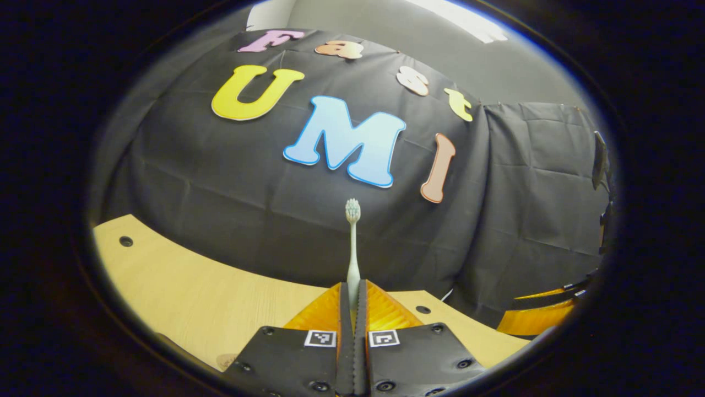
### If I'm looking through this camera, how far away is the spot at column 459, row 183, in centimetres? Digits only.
77.4

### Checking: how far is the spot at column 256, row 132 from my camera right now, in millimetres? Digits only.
496

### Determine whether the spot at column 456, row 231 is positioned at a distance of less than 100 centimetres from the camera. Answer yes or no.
yes

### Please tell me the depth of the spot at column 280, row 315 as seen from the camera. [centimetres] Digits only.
29.2

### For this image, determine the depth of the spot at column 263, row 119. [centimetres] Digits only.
49.9

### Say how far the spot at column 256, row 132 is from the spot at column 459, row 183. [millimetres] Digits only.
931

